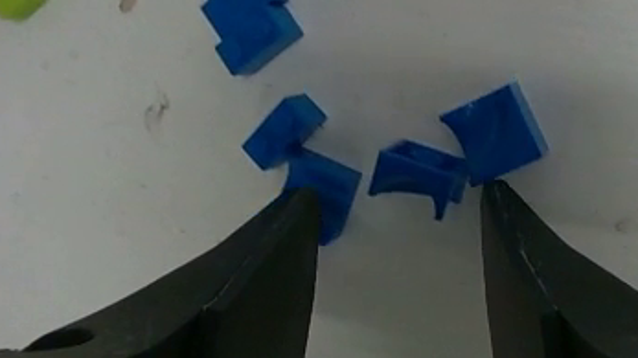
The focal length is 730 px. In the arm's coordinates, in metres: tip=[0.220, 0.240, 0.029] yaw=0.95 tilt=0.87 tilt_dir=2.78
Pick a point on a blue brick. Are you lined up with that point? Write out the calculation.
Blue brick: at (497, 127)
Spot straight below the gripper: (406, 194)
Gap right in the image ~ 0.020 m
Gap up in the image ~ 0.014 m
Image right, in the arm's axes = (cos(yaw), sin(yaw)) = (cos(0.95), sin(0.95)) = (0.582, 0.813)
Image up, in the arm's axes = (-sin(yaw), cos(yaw)) = (-0.813, 0.582)
Move = gap right * image right + gap up * image up = 0.020 * (0.582, 0.813) + 0.014 * (-0.813, 0.582) = (0.000, 0.024) m
New position = tip + move = (0.220, 0.240) + (0.000, 0.024) = (0.220, 0.264) m
Distance to move = sqrt(0.000**2 + 0.024**2) = 0.024 m
Lined up (within 0.02 m)? 0.024 >= 0.02, so no
